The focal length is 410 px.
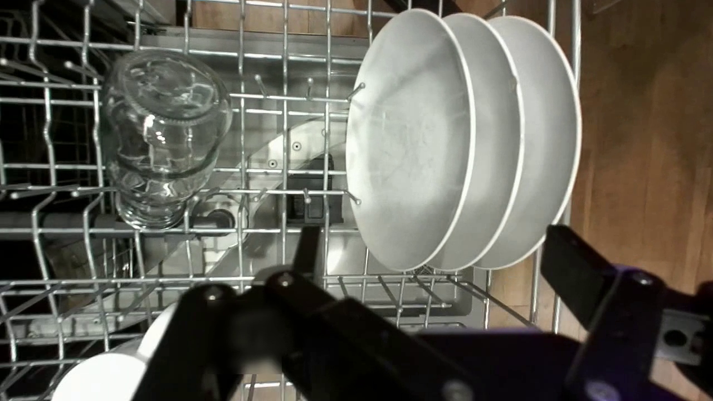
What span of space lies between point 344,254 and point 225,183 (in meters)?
0.144

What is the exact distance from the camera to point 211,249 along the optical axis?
0.427 meters

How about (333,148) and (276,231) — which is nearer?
(276,231)

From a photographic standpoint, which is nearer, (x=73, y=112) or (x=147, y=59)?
(x=147, y=59)

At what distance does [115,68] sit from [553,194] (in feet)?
0.921

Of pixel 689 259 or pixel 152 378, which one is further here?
pixel 689 259

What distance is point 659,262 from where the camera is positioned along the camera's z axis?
1.135 m

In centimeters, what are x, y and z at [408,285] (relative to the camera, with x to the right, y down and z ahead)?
(5.1, 8.9, 43.1)

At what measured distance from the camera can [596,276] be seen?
126 millimetres

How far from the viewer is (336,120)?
1.426 ft

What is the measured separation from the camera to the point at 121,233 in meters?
0.368

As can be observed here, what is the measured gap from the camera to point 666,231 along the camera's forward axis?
3.697 feet

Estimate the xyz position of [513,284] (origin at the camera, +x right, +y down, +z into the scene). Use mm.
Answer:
(418, 225, 1106)

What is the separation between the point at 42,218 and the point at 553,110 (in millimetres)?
422

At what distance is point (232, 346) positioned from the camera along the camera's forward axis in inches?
4.19

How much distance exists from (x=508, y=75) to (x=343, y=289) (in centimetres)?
24.2

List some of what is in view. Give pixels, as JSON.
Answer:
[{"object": "clear glass jar", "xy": [167, 133]}]

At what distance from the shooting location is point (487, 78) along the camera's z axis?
265 millimetres
